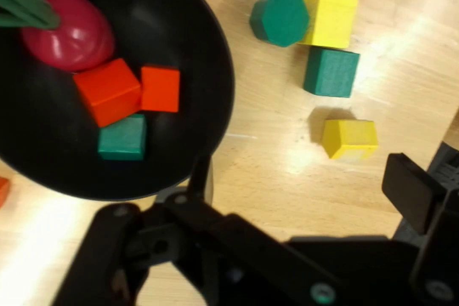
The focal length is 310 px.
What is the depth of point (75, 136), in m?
0.256
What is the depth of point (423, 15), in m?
0.303
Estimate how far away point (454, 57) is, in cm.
32.8
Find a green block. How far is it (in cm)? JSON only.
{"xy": [121, 138], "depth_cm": 24.9}
